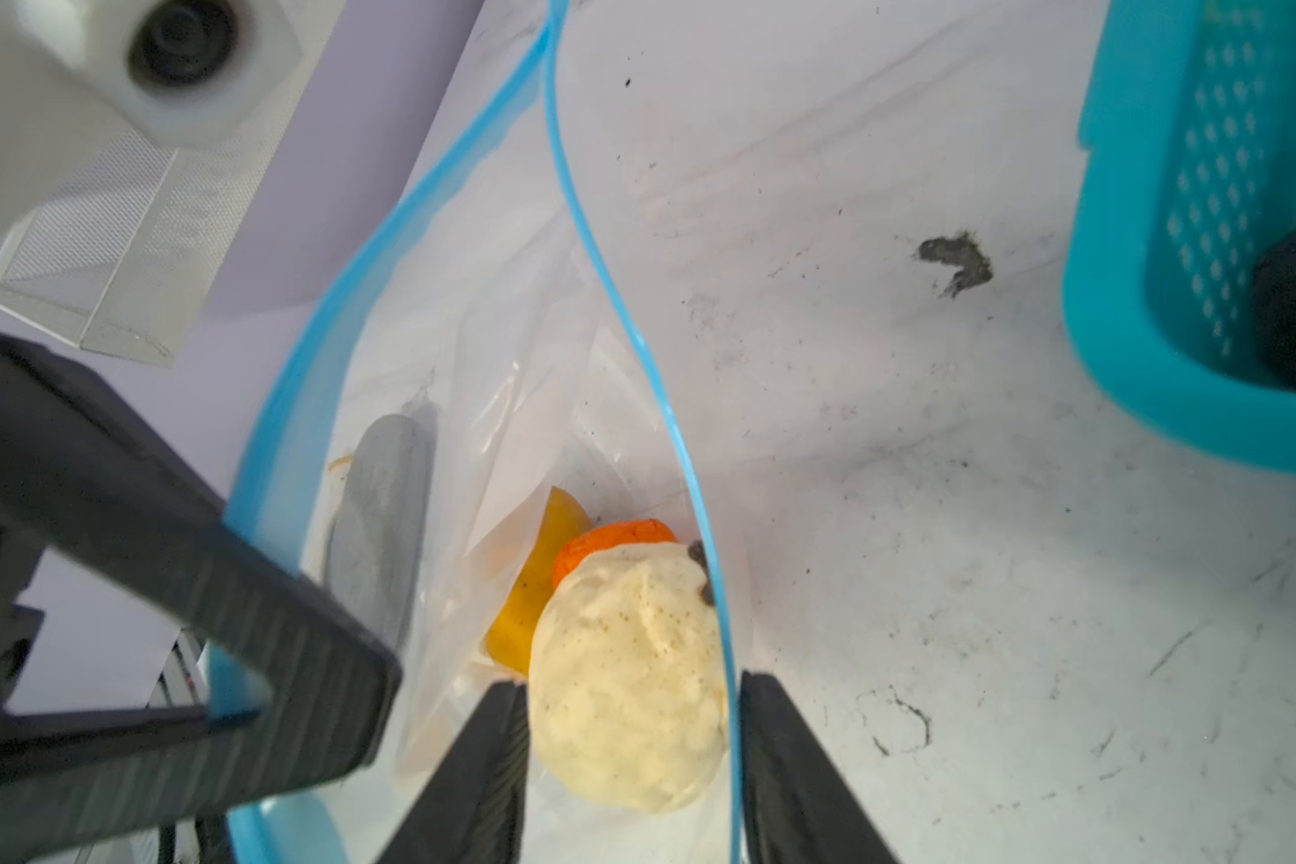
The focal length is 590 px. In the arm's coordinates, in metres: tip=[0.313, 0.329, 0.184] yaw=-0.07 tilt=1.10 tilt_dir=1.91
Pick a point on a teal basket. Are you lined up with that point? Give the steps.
Teal basket: pixel (1267, 99)
Where the gripper would land, going straight down: (905, 699)
Gap right in the picture ≈ 0.143 m
Gap up in the picture ≈ 0.144 m
Picture right, in the arm's axes = (cos(yaw), sin(yaw)) = (cos(-0.07), sin(-0.07)) = (0.998, -0.070)
Picture up, in the arm's axes = (-sin(yaw), cos(yaw)) = (0.070, 0.998)
Move = gap right × picture right + gap up × picture up = 0.143 × (0.998, -0.070) + 0.144 × (0.070, 0.998) = (0.153, 0.134) m
New position = tip + move = (0.313, 0.329) + (0.153, 0.134) = (0.466, 0.463) m
Length of the move = √(0.153² + 0.134²) = 0.203 m
Lined up (within 0.02 m)? 0.203 ≥ 0.02, so no
